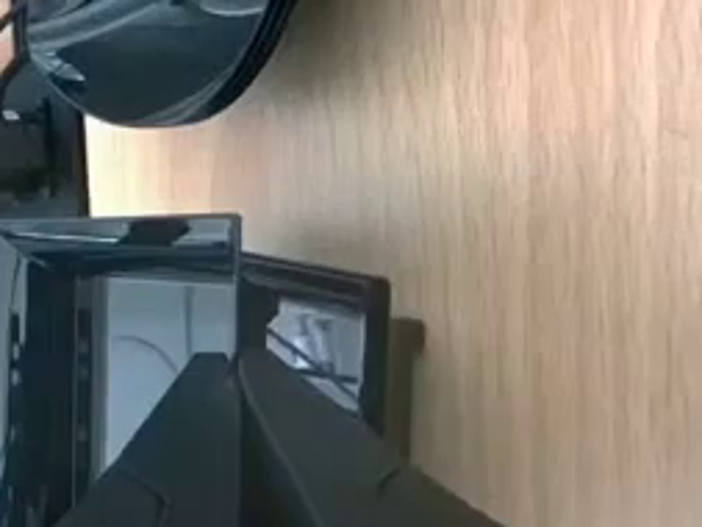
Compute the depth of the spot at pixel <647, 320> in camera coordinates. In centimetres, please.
11.6 cm.

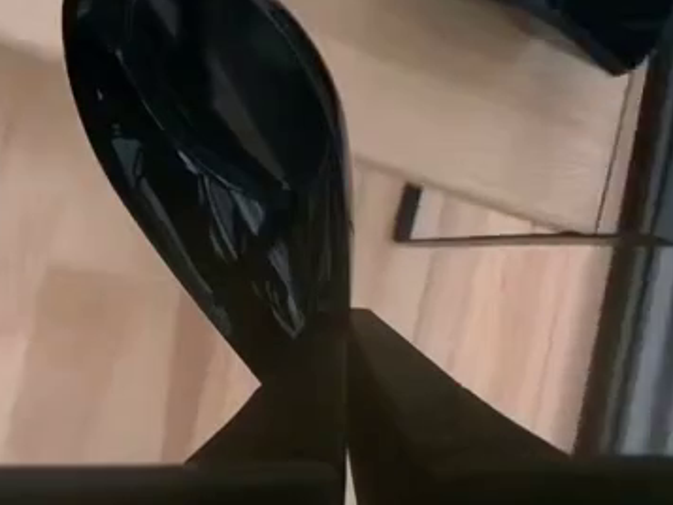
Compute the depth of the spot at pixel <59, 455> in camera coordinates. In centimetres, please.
29.6 cm.

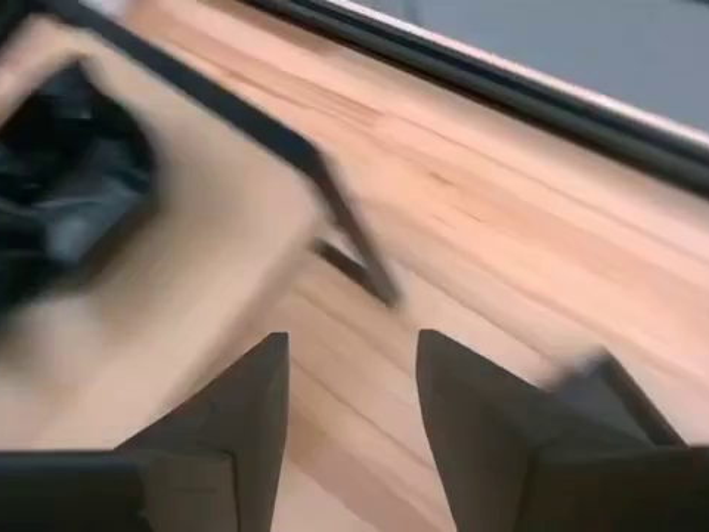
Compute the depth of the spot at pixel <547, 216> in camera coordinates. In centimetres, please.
31.7 cm.

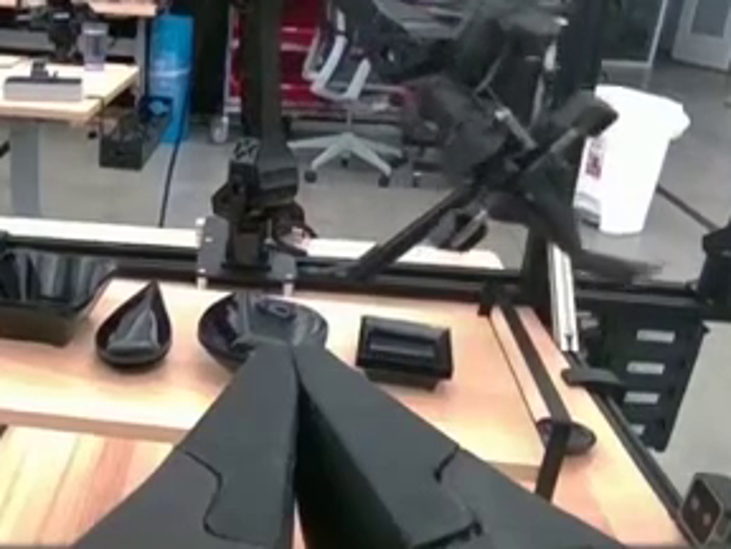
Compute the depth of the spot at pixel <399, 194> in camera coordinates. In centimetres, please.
392.5 cm.

